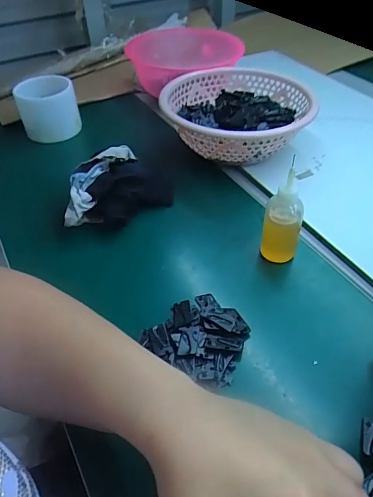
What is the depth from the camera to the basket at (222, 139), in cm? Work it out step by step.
Opposite edges: (158, 102), (317, 113)
True span parallel to the image plane: about 22.7 cm
Span in pixels = sqrt((317 - 158)^2 + (113 - 102)^2) = 159 px
Focal length: about 400 px
Distance = focal length * true span / span in pixels = 400 * 22.7 / 159 = 57.1 cm
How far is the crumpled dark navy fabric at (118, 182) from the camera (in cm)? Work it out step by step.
Opposite edges: (69, 193), (173, 193)
True span parallel to the image plane: about 12.9 cm
Span in pixels = 173 - 69 = 104 px
Distance = focal length * true span / span in pixels = 400 * 12.9 / 104 = 49.6 cm
